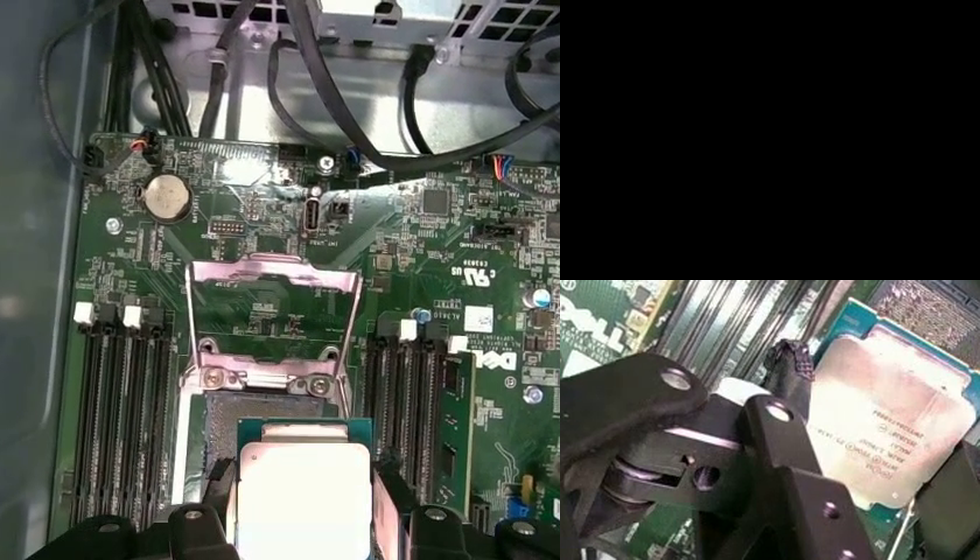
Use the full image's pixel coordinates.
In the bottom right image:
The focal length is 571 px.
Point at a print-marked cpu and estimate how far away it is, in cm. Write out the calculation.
Pixel: (900, 433)
Endpoints: (815, 377), (949, 456)
Size in the image = √((949 − 815)² + (456 − 377)²) = 156 px
Actual size ≈ 4.3 cm
Distance = focal length × actual size ÷ size in the image = 571 × 4.3 ÷ 156 = 15.7 cm
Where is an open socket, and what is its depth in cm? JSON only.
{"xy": [956, 310], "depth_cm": 18.3}
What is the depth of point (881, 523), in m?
0.174
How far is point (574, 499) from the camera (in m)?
0.088
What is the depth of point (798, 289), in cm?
18.2
